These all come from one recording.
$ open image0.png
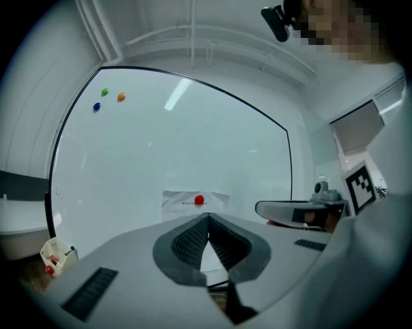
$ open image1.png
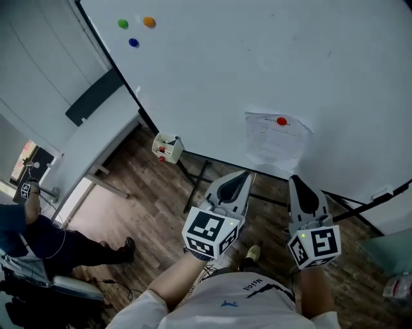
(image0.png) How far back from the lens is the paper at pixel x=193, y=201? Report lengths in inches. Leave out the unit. 10.8
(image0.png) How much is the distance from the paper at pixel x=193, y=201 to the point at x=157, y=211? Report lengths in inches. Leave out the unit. 4.2
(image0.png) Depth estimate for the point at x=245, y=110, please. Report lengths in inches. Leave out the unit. 15.2
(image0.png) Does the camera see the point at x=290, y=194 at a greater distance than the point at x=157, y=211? yes
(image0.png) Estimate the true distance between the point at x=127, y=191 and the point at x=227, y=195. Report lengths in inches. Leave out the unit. 11.8
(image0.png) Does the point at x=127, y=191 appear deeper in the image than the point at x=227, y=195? no
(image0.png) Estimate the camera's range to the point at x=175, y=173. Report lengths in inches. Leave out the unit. 10.4
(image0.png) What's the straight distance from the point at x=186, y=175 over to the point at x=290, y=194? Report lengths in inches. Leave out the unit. 24.6
